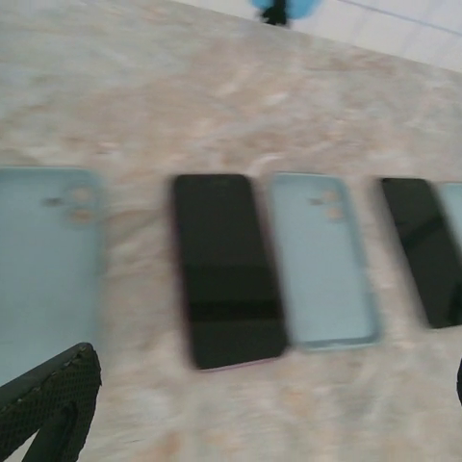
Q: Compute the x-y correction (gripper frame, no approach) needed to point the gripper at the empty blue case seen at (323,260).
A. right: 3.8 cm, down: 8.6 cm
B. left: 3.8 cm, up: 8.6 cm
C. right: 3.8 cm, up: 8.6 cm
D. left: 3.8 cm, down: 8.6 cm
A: A
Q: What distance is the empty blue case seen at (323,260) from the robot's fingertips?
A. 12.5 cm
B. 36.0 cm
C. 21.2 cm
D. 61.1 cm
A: C
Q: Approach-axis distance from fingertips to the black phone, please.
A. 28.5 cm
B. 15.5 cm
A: B
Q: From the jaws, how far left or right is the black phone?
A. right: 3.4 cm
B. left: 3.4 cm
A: B
